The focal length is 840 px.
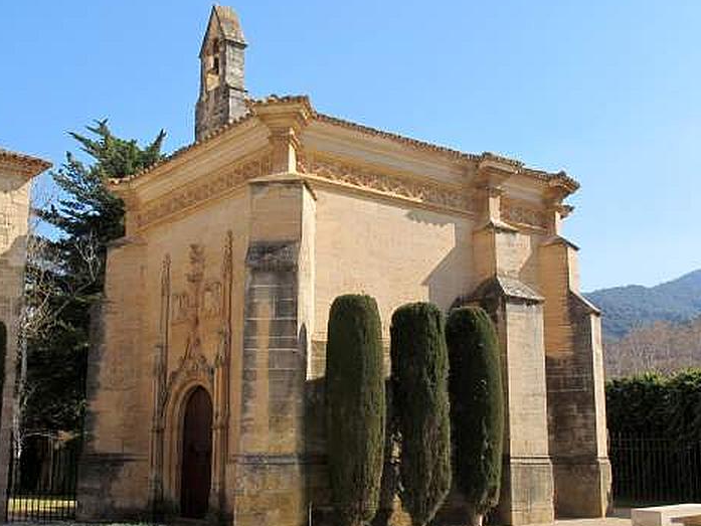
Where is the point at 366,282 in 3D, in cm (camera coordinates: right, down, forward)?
(28, 34, 1497)

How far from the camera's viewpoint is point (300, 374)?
12.9m

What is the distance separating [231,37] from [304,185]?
923 cm

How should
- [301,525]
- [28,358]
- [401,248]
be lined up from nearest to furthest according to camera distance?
1. [301,525]
2. [401,248]
3. [28,358]

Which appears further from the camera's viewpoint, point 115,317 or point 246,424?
point 115,317

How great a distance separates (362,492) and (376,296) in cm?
375

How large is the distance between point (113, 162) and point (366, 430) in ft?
61.7

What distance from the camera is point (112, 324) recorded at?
57.0 ft

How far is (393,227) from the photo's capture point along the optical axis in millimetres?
15510

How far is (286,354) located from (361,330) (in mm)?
1237

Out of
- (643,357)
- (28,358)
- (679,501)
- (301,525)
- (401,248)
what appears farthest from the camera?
(643,357)

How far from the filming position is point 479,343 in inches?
566

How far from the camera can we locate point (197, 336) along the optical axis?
15.5 m

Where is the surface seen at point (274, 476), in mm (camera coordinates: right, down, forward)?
(-1129, 3147, 12446)

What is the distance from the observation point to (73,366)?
83.6 feet

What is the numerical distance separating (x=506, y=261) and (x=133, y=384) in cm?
791

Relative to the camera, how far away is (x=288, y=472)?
12.5 meters

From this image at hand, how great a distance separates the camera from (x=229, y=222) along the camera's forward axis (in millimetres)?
15337

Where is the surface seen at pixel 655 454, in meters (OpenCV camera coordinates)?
(7.34, 4.61, 20.52)

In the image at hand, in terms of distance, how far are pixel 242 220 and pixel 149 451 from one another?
16.8ft

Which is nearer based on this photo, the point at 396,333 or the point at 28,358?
the point at 396,333

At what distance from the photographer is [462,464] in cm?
1417

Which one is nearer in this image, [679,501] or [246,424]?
[246,424]
